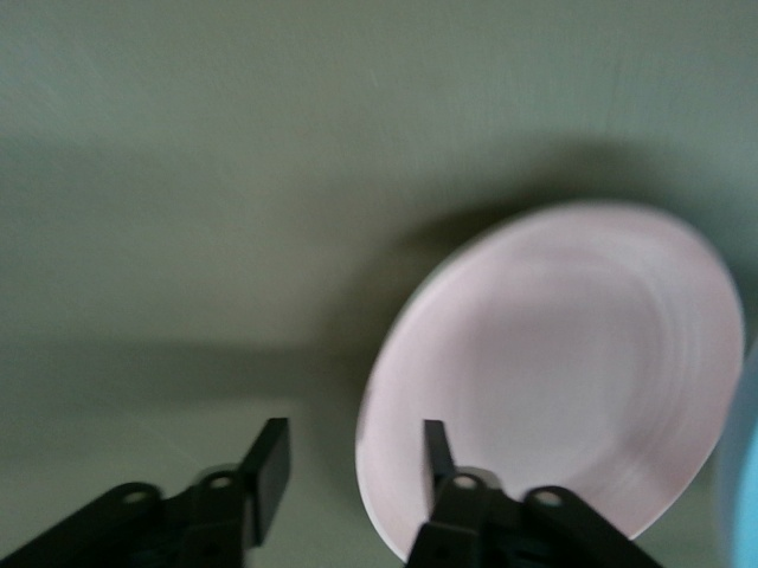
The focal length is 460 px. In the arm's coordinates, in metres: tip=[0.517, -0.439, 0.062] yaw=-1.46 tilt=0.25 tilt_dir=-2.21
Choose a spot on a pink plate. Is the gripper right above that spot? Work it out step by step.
Pink plate: at (572, 346)
Where the gripper would land: (338, 387)
Error right in the image: about 0.111 m
Error up in the image: about 0.018 m
Image right, in the arm's axes = (cos(yaw), sin(yaw)) = (cos(-1.46), sin(-1.46)) = (0.111, -0.994)
Image up, in the arm's axes = (-sin(yaw), cos(yaw)) = (0.994, 0.111)
Move = error right * image right + error up * image up = 0.111 * (0.111, -0.994) + 0.018 * (0.994, 0.111) = (0.030, -0.108) m
Target = tip + move = (0.517, -0.439) + (0.030, -0.108) = (0.547, -0.547) m
Length of the move = sqrt(0.030^2 + (-0.108)^2) = 0.112 m
Lined up (within 0.02 m)? 0.112 >= 0.02, so no
